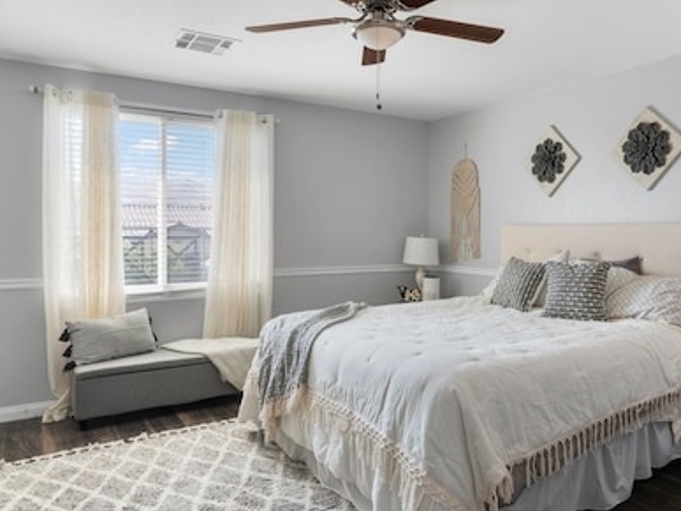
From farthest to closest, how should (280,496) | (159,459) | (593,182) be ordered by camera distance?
(593,182) > (159,459) > (280,496)

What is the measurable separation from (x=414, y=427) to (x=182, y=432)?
221 centimetres

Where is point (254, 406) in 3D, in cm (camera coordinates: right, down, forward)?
(-52, 93, 353)

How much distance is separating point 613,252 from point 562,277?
64 centimetres

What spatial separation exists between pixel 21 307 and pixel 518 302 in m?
3.53

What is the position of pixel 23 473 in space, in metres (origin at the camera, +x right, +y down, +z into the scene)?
(-1.70, 1.18, 3.27)

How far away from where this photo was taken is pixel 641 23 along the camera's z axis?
9.52ft

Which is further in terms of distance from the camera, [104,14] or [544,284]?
[544,284]

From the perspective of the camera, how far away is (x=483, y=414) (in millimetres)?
2062

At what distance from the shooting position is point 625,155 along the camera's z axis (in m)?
3.73

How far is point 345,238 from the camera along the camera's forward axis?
5.49 metres

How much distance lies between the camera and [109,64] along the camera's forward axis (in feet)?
13.6

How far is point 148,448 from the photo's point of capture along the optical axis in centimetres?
355

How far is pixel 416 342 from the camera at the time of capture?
2630mm

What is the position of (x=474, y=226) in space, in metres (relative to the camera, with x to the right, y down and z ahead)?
(1.33, -0.29, 5.26)

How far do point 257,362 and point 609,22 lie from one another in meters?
2.87

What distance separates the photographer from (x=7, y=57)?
4082mm

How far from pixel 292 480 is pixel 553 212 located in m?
2.90

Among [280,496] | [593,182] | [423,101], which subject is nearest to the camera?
[280,496]

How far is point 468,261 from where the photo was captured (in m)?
5.37

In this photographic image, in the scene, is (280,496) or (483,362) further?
(280,496)

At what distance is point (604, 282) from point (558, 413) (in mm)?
1386

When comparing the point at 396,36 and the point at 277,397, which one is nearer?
the point at 396,36
